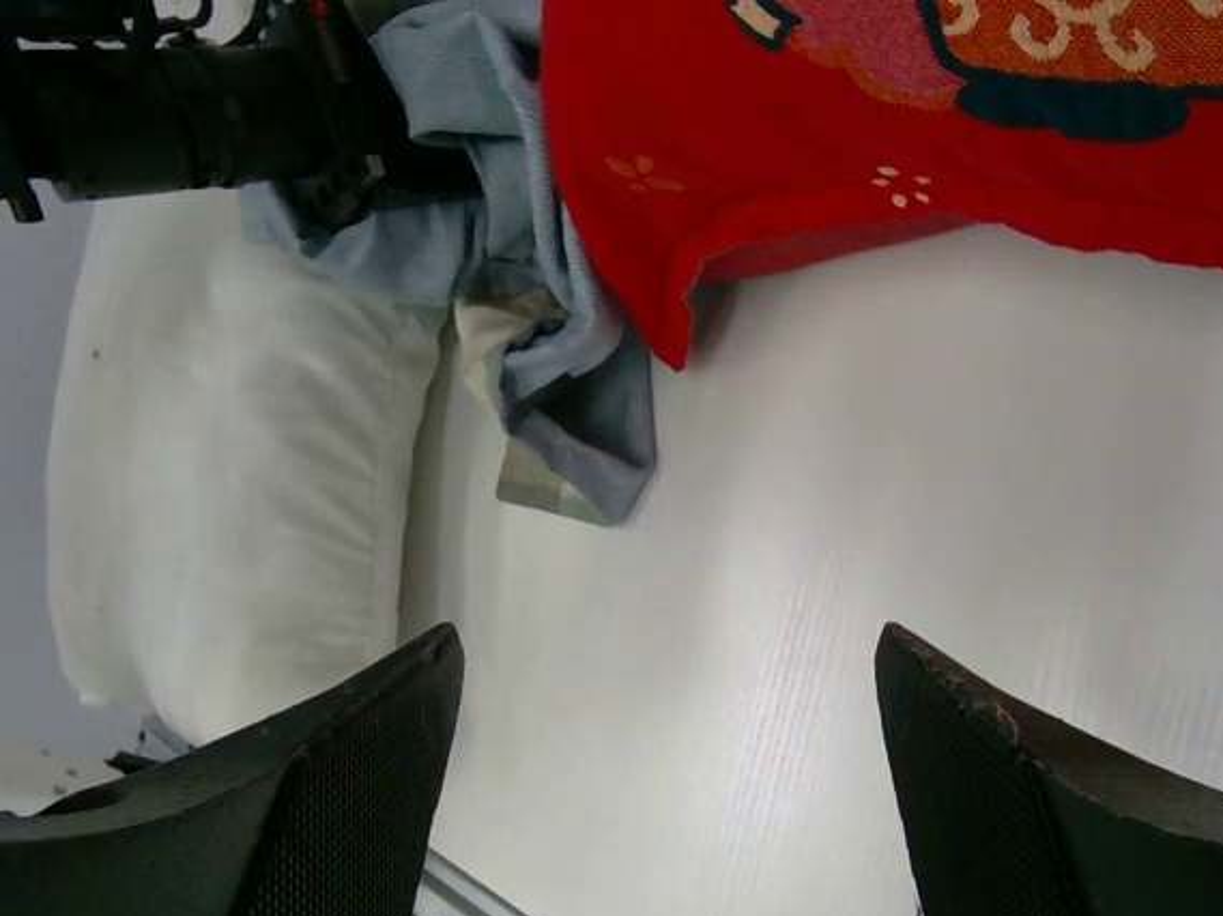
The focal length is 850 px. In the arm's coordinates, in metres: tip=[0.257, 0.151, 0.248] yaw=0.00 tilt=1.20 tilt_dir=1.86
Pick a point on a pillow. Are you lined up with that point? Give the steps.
Pillow: pixel (239, 474)
Where the gripper would land if lowered vertically: (1022, 684)
Offset right in the image ≈ -0.381 m
Offset up in the image ≈ 0.121 m
Image right, in the arm's axes = (cos(yaw), sin(yaw)) = (cos(0.00), sin(0.00)) = (1.000, 0.000)
Image up, in the arm's axes = (-sin(yaw), cos(yaw)) = (0.000, 1.000)
Move = offset right × image right + offset up × image up = -0.381 × (1.000, 0.000) + 0.121 × (0.000, 1.000) = (-0.381, 0.121) m
Goal = tip + move = (0.257, 0.151) + (-0.381, 0.121) = (-0.124, 0.272) m
Length of the move = √((-0.381)² + 0.121²) = 0.400 m
Lined up (within 0.02 m)? 0.400 ≥ 0.02, so no
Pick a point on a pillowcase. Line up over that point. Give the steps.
Pillowcase: pixel (564, 355)
Where the gripper would land if lowered vertically: (1022, 684)
Offset right in the image ≈ -0.177 m
Offset up in the image ≈ 0.157 m
Image right, in the arm's axes = (cos(yaw), sin(yaw)) = (cos(0.00), sin(0.00)) = (1.000, 0.000)
Image up, in the arm's axes = (-sin(yaw), cos(yaw)) = (0.000, 1.000)
Move = offset right × image right + offset up × image up = -0.177 × (1.000, 0.000) + 0.157 × (0.000, 1.000) = (-0.177, 0.157) m
Goal = tip + move = (0.257, 0.151) + (-0.177, 0.157) = (0.080, 0.308) m
Length of the move = √((-0.177)² + 0.157²) = 0.237 m
Already lined up (within 0.02 m)? 0.237 ≥ 0.02, so no
